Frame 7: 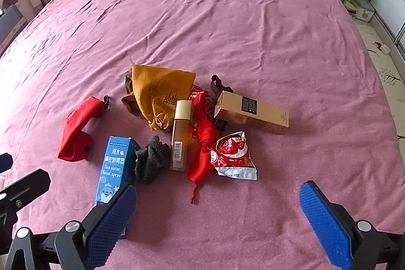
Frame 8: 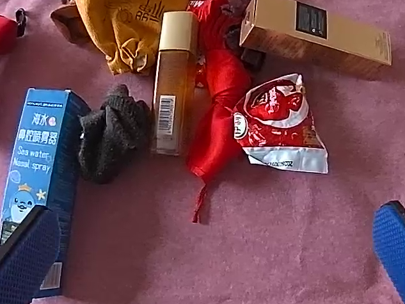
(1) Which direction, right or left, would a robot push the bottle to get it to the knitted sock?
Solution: Left.
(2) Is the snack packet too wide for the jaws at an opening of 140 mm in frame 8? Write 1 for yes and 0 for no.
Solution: 0
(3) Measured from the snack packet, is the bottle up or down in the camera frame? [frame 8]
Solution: Up.
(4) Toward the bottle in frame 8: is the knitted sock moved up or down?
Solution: Up.
